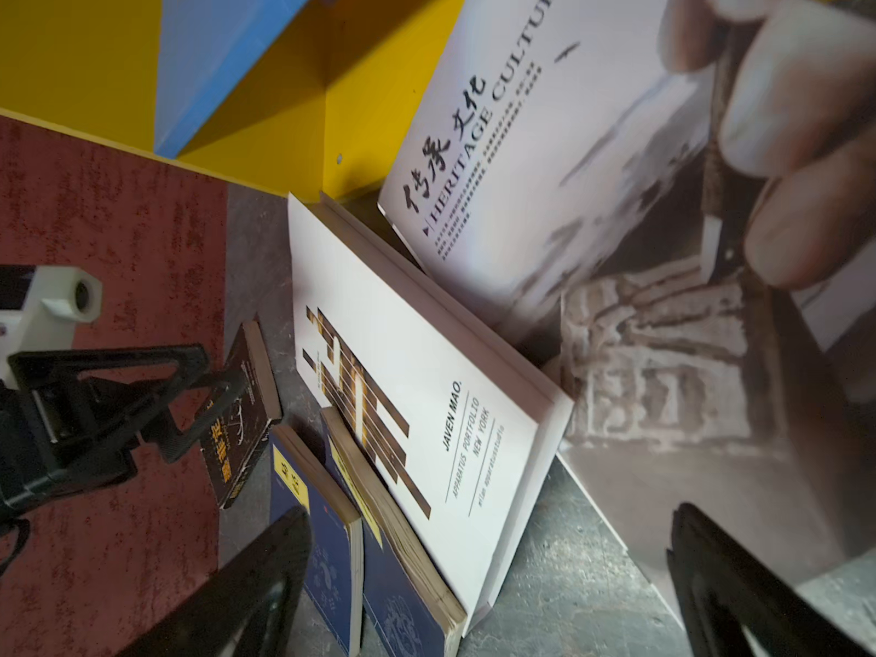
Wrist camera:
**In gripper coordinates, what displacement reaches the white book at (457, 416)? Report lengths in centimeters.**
1.5 cm to the left, then 3.1 cm down, then 7.9 cm forward.

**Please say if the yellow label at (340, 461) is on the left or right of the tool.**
Left.

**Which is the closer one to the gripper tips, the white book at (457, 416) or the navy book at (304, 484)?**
The white book.

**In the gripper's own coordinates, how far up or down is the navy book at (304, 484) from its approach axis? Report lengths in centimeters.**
20.2 cm down.

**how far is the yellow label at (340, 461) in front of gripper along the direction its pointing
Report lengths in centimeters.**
16.5 cm.

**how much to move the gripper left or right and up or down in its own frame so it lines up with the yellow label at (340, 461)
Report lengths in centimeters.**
12.4 cm to the left, then 14.9 cm down.

